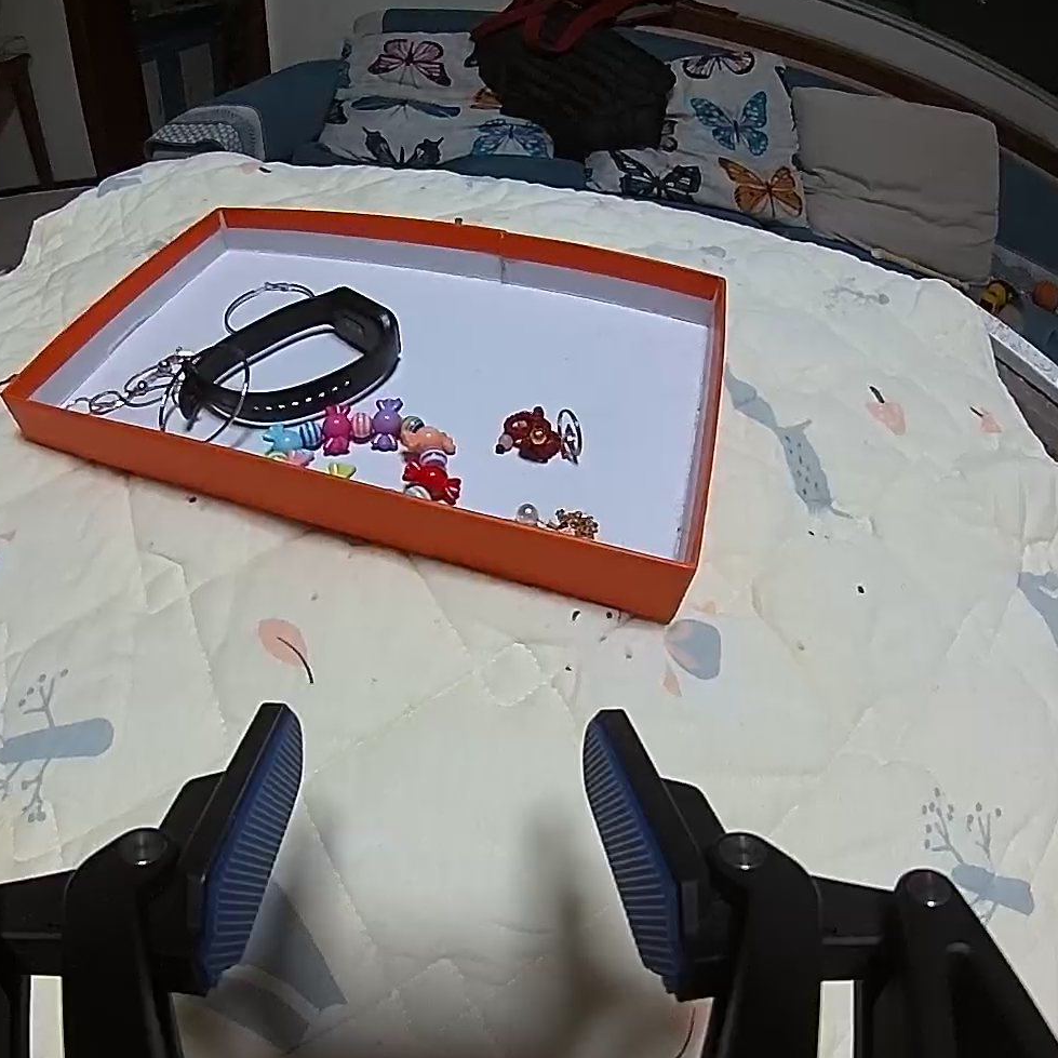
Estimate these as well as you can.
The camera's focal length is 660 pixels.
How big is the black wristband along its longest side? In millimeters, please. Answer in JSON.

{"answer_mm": 100}

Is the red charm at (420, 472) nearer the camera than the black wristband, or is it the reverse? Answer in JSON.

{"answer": "red charm"}

